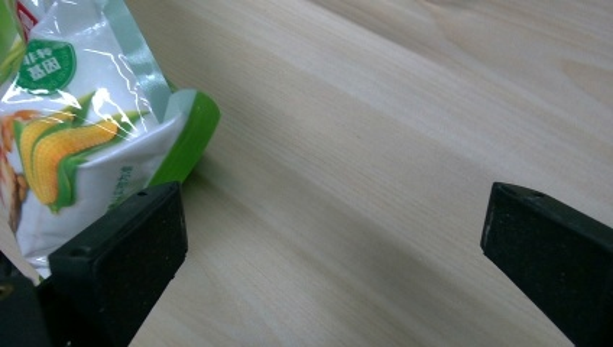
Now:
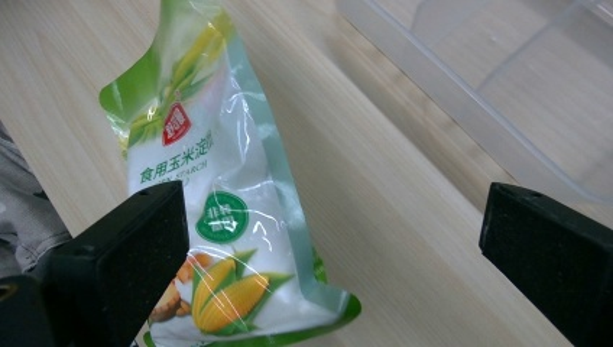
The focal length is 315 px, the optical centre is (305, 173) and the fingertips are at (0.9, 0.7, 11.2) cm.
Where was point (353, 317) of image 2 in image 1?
[213, 127]
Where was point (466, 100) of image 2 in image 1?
out of view
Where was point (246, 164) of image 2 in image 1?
[70, 6]
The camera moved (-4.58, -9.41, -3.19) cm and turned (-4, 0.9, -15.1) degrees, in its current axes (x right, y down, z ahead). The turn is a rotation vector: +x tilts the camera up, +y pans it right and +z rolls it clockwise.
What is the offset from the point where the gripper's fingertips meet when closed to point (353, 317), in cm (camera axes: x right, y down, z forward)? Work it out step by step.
Same point in image 1: (213, 127)
Lens distortion: small
Corrected for the turn = (213, 127) rotated by (4, -0.9, 15.1) degrees = (225, 81)
Shift in y = 81 - 317 = -236 px
Pixels from centre = 81 - 173 = -92 px
Depth = (focal length × move down - pixels from centre × move ahead) / shift = (315 × (-9.41) - (-92) × (-3.19)) / (-236) = (-2964.15 - 293.48) / (-236) = -3257.63 / (-236) = 13.8 cm
Right of the camera = (x - centre x) × depth / focal length = (353 - 305) × 13.8 / 315 = 2.1 cm
Down from the camera = (y - centre y) × depth / focal length = (317 - 173) × 13.8 / 315 = 6.3 cm
From the fingertips = (right, down, depth) - fingertips = (2.1, 6.3, 13.8) - (0.9, 0.7, 11.2) = (1.2, 5.6, 2.6) cm
Between the fingers? no
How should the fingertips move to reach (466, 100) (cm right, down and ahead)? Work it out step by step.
Same point in image 1: out of view, so can't triangulate
Depth by eye ≈ 17.2 cm
Right of the camera = (x - centre x) × depth / focal length = (466 - 305) × 17.2 / 315 = 8.8 cm
Down from the camera = (y - centre y) × depth / focal length = (100 - 173) × 17.2 / 315 = -4.0 cm
From the fingertips = (right, down, depth) - fingertips = (8.8, -4.0, 17.2) - (0.9, 0.7, 11.2) = (7.9, -4.7, 6.0) cm
Between the fingers? no
